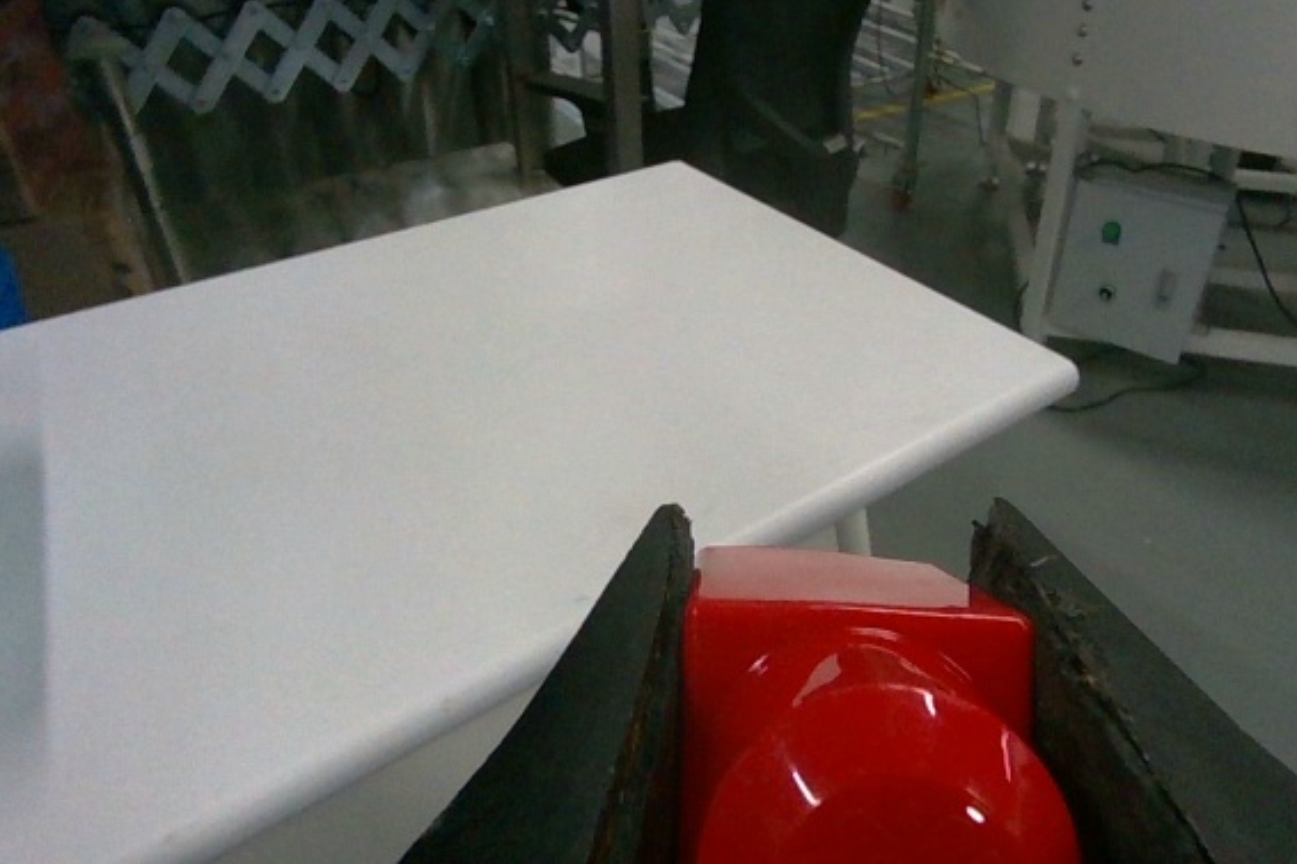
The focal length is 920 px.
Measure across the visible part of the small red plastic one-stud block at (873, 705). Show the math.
Physical span ≈ 3.0 cm
Opposite edges: (684, 705), (1032, 705)
Span in the image = 1032 − 684 = 348 px
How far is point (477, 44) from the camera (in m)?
1.774
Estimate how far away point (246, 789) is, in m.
0.357
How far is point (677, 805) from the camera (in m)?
0.075
